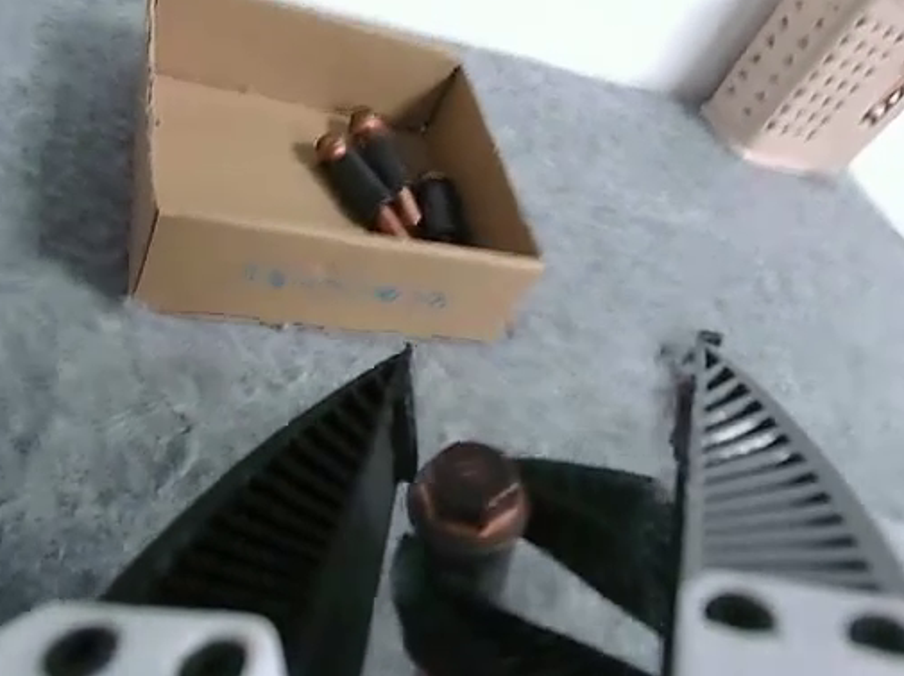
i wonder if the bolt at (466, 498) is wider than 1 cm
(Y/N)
Y.

